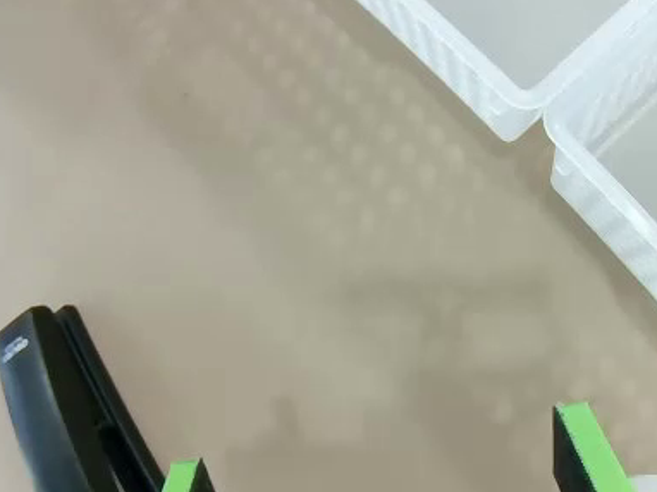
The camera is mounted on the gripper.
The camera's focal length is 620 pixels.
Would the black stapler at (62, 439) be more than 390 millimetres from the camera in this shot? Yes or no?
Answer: no
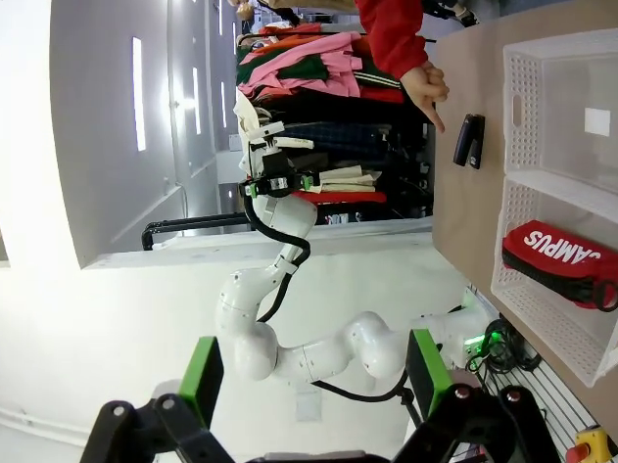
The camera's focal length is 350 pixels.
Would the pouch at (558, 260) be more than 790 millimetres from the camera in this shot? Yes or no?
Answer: no
